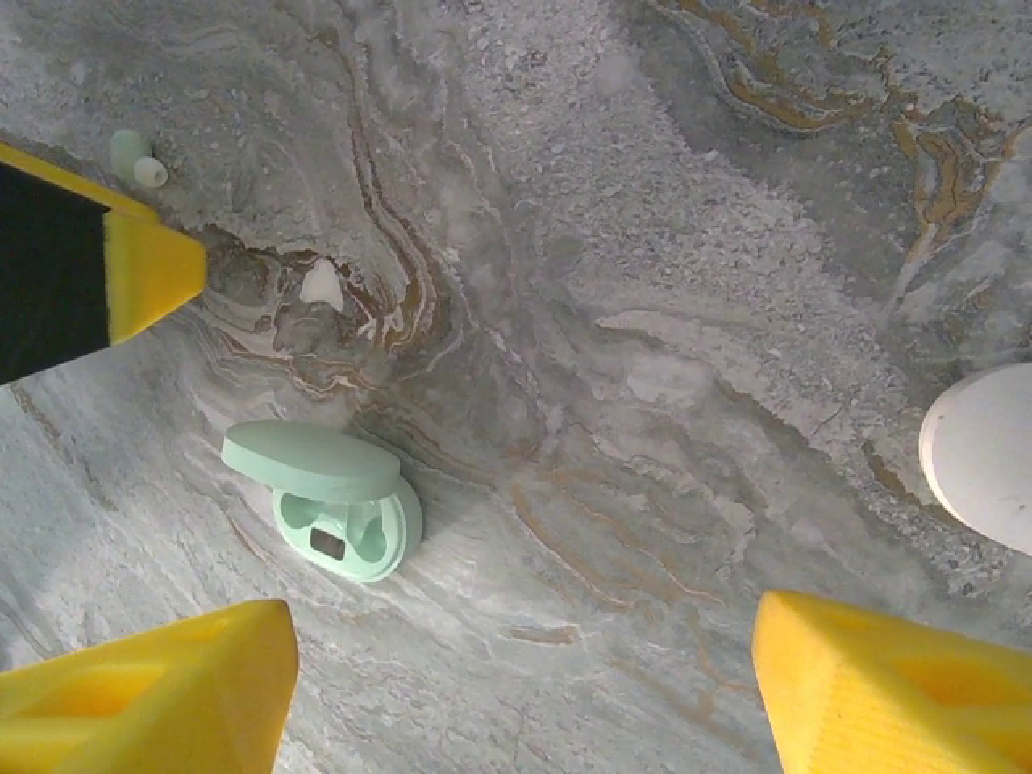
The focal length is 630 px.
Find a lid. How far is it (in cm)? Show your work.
Location: (307, 460)
Endpoints: (224, 440), (397, 483)
Apparent size = sqrt((397 - 224)^2 + (483 - 440)^2) = 178 px
Physical size: about 5.4 cm
Distance from the camera = focal length * physical size / apparent size = 630 * 5.4 / 178 = 19.1 cm
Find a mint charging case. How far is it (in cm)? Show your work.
Location: (349, 515)
Endpoints: (263, 420), (402, 560)
Apparent size = sqrt((402 - 263)^2 + (560 - 420)^2) = 197 px
Physical size: about 6.5 cm
Distance from the camera = focal length * physical size / apparent size = 630 * 6.5 / 197 = 20.8 cm
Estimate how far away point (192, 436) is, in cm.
27.3
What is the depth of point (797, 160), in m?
0.168
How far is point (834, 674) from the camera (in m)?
0.072
